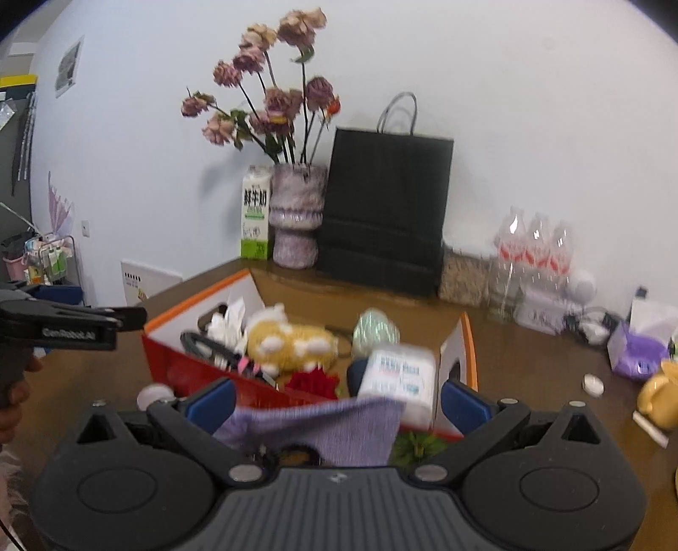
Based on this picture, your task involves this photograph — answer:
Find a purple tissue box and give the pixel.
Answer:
(640,352)

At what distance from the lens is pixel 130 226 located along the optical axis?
3.472 ft

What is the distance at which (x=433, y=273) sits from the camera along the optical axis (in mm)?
614

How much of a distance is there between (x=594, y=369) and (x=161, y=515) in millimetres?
622

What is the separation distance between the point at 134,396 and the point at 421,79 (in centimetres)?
79.8

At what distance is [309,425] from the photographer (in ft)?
0.73

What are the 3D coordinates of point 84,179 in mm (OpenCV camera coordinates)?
(-1278, -637, 1094)

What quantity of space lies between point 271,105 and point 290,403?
53.2 cm

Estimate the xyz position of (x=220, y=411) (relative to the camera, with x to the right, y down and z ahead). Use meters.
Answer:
(-0.044, 0.039, 0.106)

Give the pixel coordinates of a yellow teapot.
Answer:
[661, 396]

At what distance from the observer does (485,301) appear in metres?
0.61

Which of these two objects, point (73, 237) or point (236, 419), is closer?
point (236, 419)

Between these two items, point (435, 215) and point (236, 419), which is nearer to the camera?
point (236, 419)

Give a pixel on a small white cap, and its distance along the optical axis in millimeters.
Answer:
[593,384], 363 millimeters

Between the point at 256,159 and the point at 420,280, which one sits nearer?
the point at 420,280

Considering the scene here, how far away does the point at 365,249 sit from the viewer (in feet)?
2.14

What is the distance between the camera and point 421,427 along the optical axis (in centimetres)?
21.4

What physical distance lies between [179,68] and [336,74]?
60.0 cm

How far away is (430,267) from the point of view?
61.3cm

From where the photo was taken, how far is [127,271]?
114.8 centimetres

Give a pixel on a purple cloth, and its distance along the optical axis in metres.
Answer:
(322, 432), 0.232 metres
